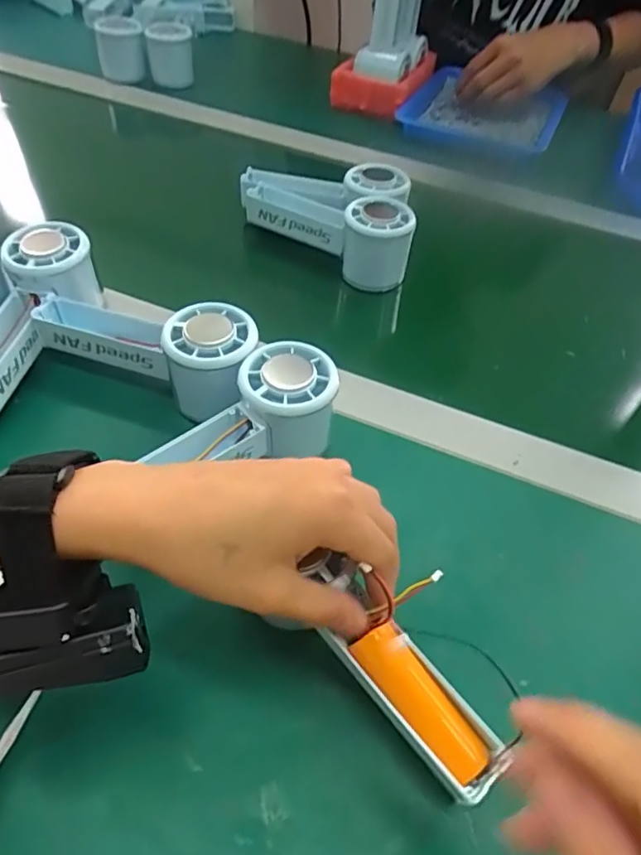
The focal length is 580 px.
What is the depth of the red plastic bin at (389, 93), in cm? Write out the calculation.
Edges: (330, 79), (433, 71)
True size ≈ 13.3 cm
Apparent size = √((433 − 330)² + (79 − 71)²) = 103 px
Distance from the camera = focal length × true size ÷ apparent size = 580 × 13.3 ÷ 103 = 74.9 cm
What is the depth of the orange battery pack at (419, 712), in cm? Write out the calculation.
Edges: (367, 632), (478, 777)
True size ≈ 7.8 cm
Apparent size = √((478 − 367)² + (777 − 632)²) = 183 px
Distance from the camera = focal length × true size ÷ apparent size = 580 × 7.8 ÷ 183 = 24.7 cm
